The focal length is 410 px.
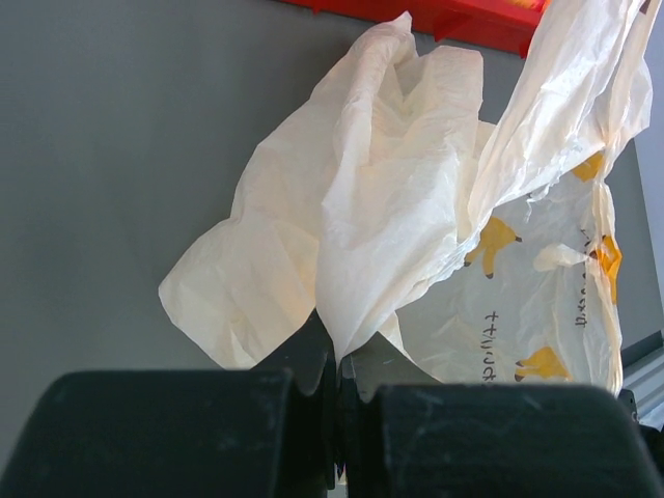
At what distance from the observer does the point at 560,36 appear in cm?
14.8

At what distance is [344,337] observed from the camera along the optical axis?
0.334ft

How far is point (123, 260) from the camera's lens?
0.267 m

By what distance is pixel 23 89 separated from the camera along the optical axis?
247 mm

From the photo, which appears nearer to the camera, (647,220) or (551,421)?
(551,421)

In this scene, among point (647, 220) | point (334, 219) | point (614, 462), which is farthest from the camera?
point (647, 220)

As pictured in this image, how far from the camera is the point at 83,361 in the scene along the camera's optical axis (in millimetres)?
253

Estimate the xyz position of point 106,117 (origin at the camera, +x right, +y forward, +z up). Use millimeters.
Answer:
(-155, 268, 88)

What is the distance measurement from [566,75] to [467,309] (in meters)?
0.197

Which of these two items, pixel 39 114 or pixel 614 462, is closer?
pixel 614 462

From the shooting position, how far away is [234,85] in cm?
31.5

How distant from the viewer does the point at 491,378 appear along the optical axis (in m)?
0.288

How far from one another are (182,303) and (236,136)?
13.3 cm

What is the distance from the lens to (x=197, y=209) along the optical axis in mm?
294

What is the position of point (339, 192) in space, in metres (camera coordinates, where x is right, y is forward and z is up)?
(0.001, 0.132, 0.019)

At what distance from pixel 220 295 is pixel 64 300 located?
9.5 cm

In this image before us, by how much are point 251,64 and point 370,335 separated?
28.8 cm

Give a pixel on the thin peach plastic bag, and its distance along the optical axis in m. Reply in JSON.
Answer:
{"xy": [393, 209], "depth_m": 0.130}
